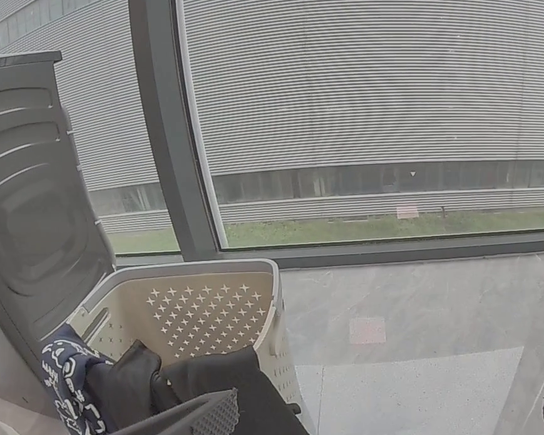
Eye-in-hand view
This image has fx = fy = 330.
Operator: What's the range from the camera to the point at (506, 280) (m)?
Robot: 0.880 meters.
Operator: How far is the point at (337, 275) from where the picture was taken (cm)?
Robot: 113.5 centimeters.
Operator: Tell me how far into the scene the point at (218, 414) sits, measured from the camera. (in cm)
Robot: 10.3 centimeters.
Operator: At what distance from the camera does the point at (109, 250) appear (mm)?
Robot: 962 millimeters.
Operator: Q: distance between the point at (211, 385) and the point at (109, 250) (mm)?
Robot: 701 millimeters.
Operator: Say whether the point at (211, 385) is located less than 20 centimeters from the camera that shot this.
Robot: No.
